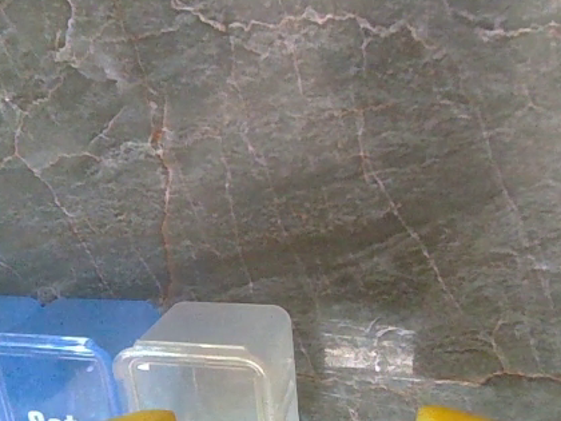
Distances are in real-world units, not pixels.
distance between point 75,8 and point 234,301 - 2.5 inches.
point 449,304 → point 199,364 length - 1.9 inches.
point 136,211 z-depth - 4.2 inches.
point 199,364 distance from lens - 3.5 inches.
